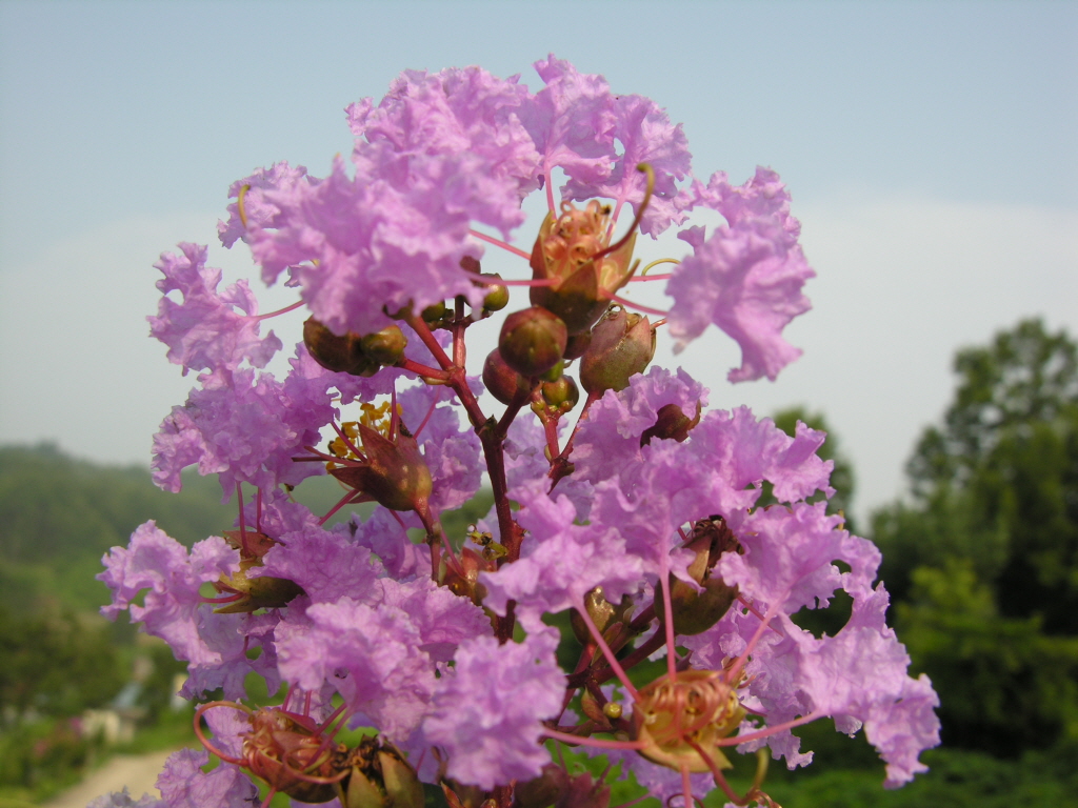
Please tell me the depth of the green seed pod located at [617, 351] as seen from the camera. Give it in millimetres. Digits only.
98

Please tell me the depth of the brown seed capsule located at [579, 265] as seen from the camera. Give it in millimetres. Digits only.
87

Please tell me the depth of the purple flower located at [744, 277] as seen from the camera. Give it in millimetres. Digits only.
80

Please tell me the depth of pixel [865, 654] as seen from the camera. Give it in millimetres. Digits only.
86

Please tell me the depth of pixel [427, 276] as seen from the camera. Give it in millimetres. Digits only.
77

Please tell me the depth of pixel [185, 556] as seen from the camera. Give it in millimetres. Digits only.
95

